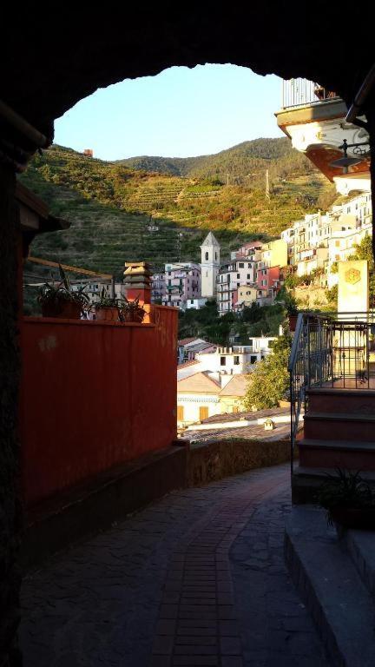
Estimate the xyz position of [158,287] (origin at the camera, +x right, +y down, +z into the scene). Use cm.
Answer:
(-397, -622, 7775)

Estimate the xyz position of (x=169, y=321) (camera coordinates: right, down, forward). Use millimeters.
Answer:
(-261, -172, 8352)

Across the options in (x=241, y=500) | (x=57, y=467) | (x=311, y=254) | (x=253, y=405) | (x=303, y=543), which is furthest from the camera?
(x=311, y=254)

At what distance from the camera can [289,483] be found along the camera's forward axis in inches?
314

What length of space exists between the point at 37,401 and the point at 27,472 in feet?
1.89

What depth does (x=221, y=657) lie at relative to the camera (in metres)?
2.95

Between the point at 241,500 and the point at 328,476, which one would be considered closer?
the point at 328,476

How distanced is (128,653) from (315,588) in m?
1.10

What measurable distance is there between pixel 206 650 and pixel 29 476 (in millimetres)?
2141

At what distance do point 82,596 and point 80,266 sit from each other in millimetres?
59534

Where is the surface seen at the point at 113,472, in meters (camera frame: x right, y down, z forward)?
(-0.79, 1.48, 6.07)

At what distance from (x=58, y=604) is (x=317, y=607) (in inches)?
65.7

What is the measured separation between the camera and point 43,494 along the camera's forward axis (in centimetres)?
480

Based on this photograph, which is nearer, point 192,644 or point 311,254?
point 192,644

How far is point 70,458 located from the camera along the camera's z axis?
5.27m

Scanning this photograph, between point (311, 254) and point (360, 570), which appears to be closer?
point (360, 570)

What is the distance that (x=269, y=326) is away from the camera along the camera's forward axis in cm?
5434

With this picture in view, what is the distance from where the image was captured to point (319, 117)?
6.99m

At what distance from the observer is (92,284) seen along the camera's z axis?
7.87 m

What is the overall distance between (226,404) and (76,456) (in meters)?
29.7

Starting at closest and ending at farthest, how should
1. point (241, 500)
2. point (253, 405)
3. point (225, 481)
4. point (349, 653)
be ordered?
point (349, 653) → point (241, 500) → point (225, 481) → point (253, 405)

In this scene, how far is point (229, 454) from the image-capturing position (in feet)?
32.3

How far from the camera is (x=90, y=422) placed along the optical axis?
570 centimetres
